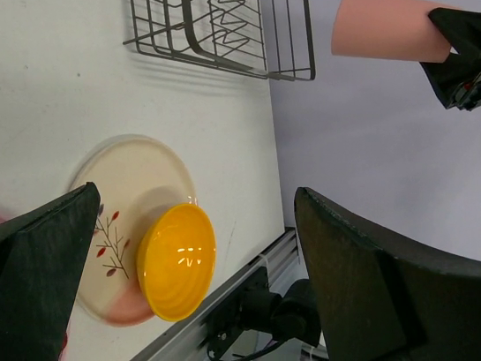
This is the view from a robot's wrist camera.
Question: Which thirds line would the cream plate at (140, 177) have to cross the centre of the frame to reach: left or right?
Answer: Right.

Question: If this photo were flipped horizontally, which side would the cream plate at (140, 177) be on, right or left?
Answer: Right.

